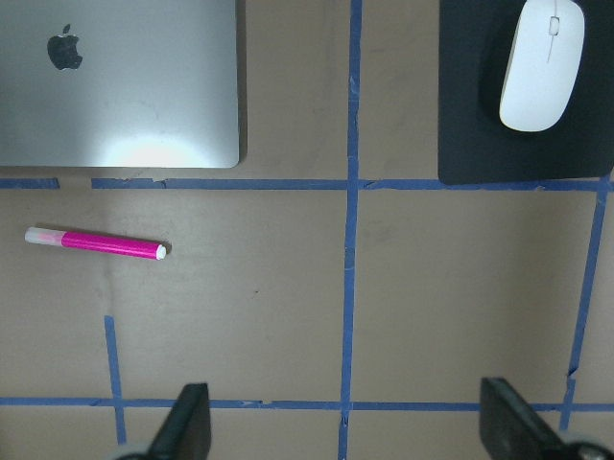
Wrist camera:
For the fingers to line up with the mouse, the hand should shift 18.7 centimeters to the right.
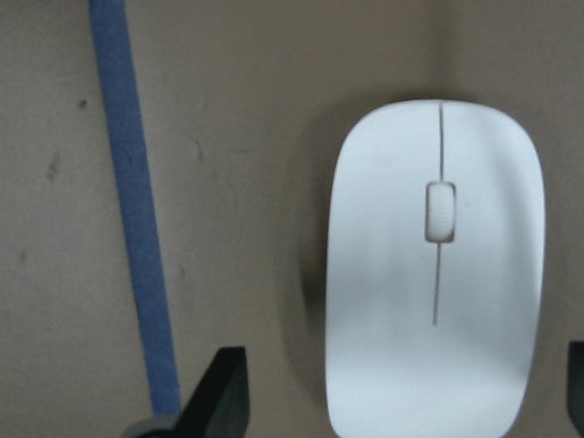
For the fingers to line up with the mouse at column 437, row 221, the hand should shift 0.7 centimeters to the right.
